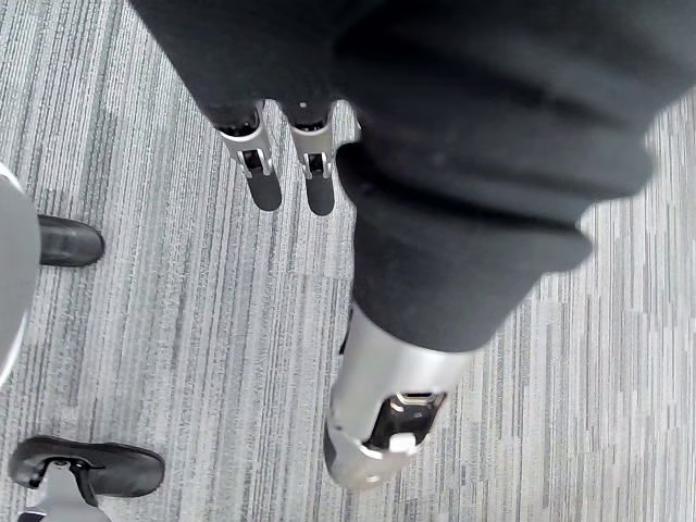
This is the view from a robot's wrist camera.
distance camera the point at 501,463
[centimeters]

about 87.1cm

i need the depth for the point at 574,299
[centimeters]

about 109.3cm

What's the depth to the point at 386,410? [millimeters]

about 75mm

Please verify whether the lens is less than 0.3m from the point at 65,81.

no

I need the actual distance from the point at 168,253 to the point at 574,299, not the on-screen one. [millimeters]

about 1175mm

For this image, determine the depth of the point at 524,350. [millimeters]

about 941mm

